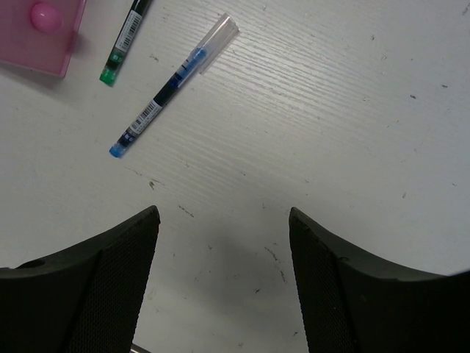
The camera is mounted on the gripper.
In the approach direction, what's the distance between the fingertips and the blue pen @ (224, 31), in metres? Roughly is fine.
Projected onto the approach axis, the distance from the fingertips to the blue pen @ (224, 31) comes to 0.14 metres.
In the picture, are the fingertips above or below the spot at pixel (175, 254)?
In the picture, the fingertips are above the spot at pixel (175, 254).
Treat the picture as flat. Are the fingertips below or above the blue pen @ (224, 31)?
The fingertips appear below the blue pen @ (224, 31) in the picture.
